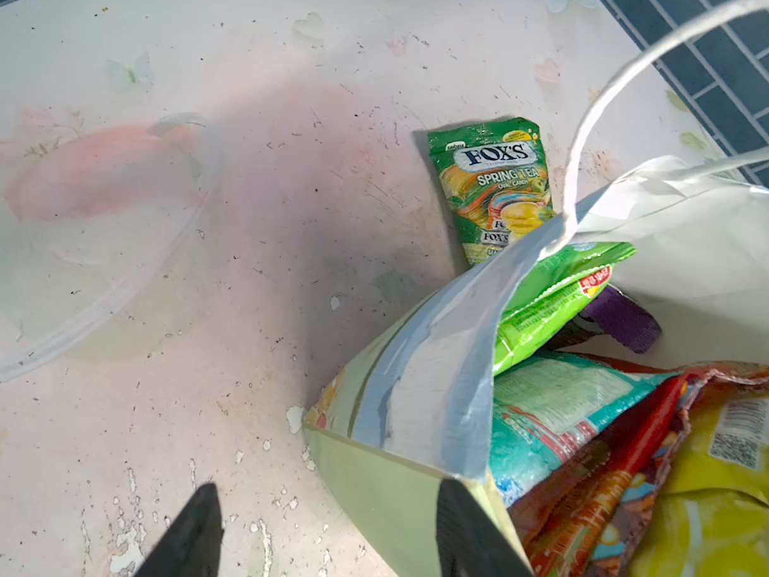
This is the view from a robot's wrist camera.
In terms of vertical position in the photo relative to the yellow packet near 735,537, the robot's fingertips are further up.
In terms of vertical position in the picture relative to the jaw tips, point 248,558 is further down.
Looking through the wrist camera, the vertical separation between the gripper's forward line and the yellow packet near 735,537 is 10 cm down.
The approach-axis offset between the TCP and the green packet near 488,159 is 36 cm.
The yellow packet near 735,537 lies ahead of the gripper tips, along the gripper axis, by 5 cm.
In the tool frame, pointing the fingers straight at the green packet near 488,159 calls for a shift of 16 cm to the right and 3 cm down.
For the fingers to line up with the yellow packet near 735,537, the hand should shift 17 cm to the right.
